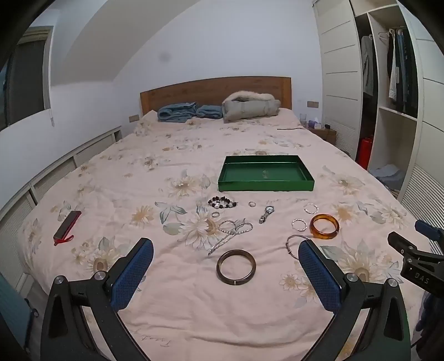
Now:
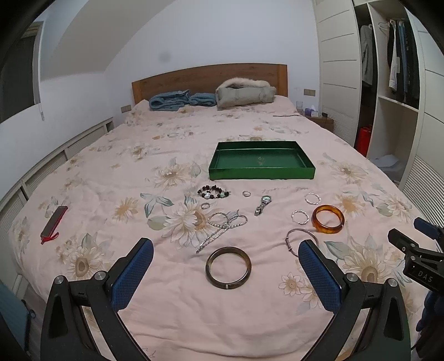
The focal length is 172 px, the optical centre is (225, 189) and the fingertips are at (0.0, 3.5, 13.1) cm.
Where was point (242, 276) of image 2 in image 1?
[248, 274]
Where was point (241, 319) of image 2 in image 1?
[247, 310]
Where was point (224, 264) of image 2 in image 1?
[232, 264]
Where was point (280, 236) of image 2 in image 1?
[281, 241]
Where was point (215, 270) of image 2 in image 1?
[224, 269]
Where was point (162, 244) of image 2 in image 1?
[178, 247]
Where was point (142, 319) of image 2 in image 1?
[159, 311]
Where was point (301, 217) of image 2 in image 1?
[300, 225]
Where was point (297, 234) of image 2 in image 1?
[296, 239]
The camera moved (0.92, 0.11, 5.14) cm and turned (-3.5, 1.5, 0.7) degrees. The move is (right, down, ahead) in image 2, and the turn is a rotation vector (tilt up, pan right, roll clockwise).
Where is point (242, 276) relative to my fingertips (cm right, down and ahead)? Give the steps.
Same point in image 1: (248, 274)
Lens distortion: small
Without the rotation = (248, 274) rotated by (3.5, -1.5, -0.7) degrees = (244, 261)
Parallax in y = 261 - 276 = -15 px
Pixels from centre = 261 - 189 = 72 px
Depth = (focal length * move down - pixels from centre * move ahead) / parallax = (172 * 0.11 - 72 * 5.14) / (-15) = (18.92 - 370.08) / (-15) = -351.16 / (-15) = 23.4 cm
Right of the camera: about 2.6 cm
Down from the camera: about 13.2 cm
Offset = (right, down, depth) - fingertips = (2.6, 13.2, 23.4) - (0.0, 3.5, 13.1) = (2.6, 9.7, 10.3) cm
Between the fingers? no
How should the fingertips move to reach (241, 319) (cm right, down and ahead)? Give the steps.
Same point in image 1: (247, 310)
Lens distortion: too large to triangulate
Estimated depth: about 18.8 cm
Right of the camera: about 2.2 cm
Down from the camera: about 18.2 cm
Offset = (right, down, depth) - fingertips = (2.2, 18.2, 18.8) - (0.0, 3.5, 13.1) = (2.2, 14.7, 5.7) cm
Between the fingers? no
